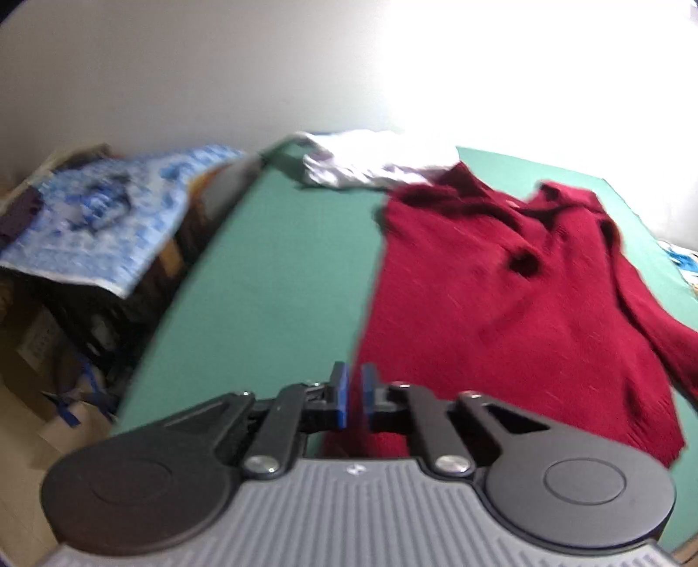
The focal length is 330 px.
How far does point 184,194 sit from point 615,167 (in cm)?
97.6

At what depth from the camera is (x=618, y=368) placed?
228mm

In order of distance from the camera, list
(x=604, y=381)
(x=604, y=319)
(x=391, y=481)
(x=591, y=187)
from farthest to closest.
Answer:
(x=591, y=187) → (x=604, y=319) → (x=604, y=381) → (x=391, y=481)

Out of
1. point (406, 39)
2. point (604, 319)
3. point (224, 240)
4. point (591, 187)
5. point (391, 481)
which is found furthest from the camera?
point (591, 187)

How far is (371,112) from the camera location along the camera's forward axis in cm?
60.6

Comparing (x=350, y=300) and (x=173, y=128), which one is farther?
(x=173, y=128)

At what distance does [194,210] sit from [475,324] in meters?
0.58

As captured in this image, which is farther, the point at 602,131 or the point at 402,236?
the point at 602,131

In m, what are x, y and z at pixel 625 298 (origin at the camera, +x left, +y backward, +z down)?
(-0.308, -0.287, 0.008)

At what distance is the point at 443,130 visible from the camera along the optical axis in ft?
2.04

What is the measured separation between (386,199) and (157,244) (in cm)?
31.3

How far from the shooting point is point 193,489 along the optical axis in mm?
47

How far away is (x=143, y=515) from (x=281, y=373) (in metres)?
0.20

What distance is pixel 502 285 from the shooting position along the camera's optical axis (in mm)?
299

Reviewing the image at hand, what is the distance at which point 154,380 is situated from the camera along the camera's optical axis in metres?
0.22

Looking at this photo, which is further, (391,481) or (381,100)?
(381,100)

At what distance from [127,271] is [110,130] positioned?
23.71 inches

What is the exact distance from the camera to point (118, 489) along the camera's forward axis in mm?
41

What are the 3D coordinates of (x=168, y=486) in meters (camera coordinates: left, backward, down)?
(0.037, -0.046, 0.037)

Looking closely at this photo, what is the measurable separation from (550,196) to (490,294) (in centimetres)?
25.9

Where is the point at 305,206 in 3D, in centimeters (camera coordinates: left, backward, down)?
(7.0, -40.0, -10.8)

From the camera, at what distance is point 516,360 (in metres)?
0.24

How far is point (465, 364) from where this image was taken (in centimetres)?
23.5
